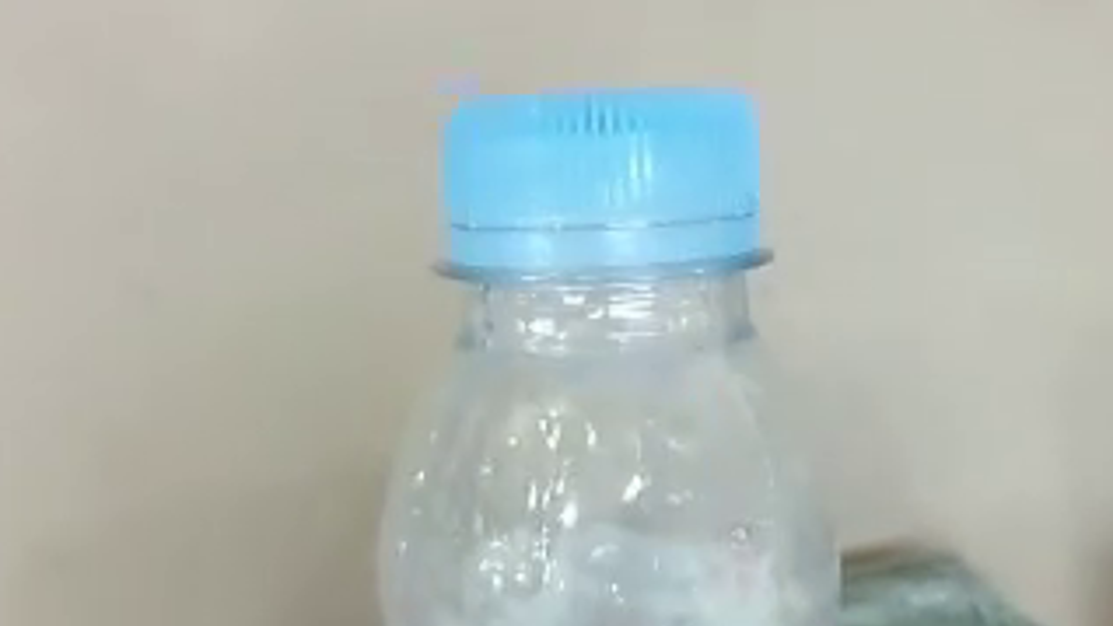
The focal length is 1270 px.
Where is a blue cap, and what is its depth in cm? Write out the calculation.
Position in the image: (642, 180)
Opposite edges: (446, 188), (758, 176)
Apparent span = sqrt((758 - 446)^2 + (188 - 176)^2) = 312 px
Physical span: about 2.7 cm
Depth = focal length * physical span / apparent span = 1270 * 2.7 / 312 = 11.0 cm
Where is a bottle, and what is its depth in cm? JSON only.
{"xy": [610, 557], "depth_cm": 10.0}
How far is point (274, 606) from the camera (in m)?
0.406
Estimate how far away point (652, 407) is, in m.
0.103
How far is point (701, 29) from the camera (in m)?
0.384
